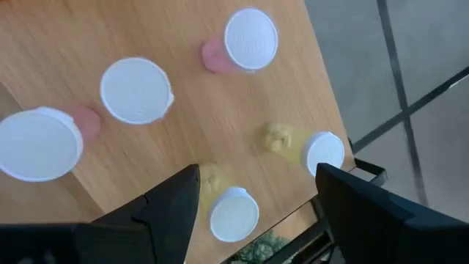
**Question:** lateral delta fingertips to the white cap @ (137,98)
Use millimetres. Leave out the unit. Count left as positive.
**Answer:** 51

